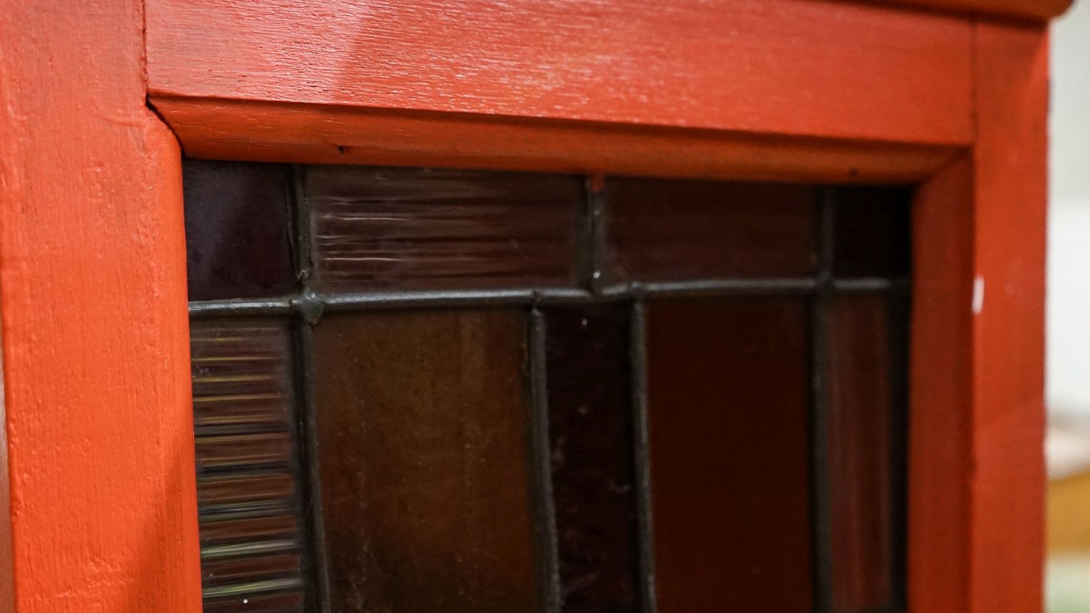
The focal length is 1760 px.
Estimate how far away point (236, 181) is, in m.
0.599
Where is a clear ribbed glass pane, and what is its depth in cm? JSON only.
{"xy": [251, 521], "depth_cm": 61.1}
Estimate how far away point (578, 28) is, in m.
0.623
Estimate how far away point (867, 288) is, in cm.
72.7
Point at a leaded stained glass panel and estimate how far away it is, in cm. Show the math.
Position in the image: (536, 485)
Edges: (207, 576), (899, 384)
Size in pixels = √((899 - 207)² + (576 - 384)²) = 718 px
Real size ≈ 27.0 cm
Depth = focal length × real size / size in pixels = 1760 × 27.0 / 718 = 66.2 cm
